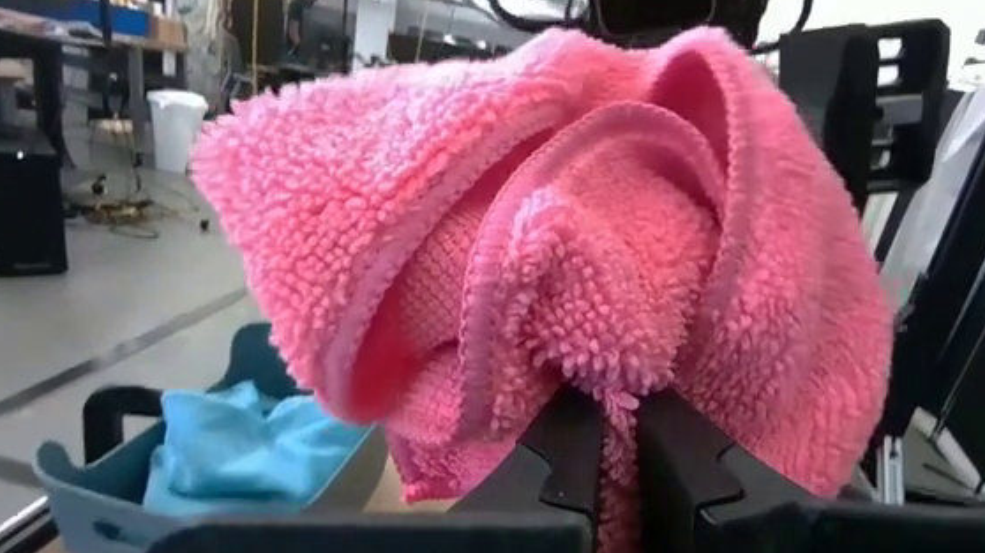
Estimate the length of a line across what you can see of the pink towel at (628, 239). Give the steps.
Real size: about 10.3 cm
Edges: (344, 419), (805, 128)
Size in pixels = sqrt((805 - 344)^2 + (419 - 128)^2) = 545 px
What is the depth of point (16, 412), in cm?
180.5
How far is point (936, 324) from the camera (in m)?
0.600
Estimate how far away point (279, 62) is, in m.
5.269
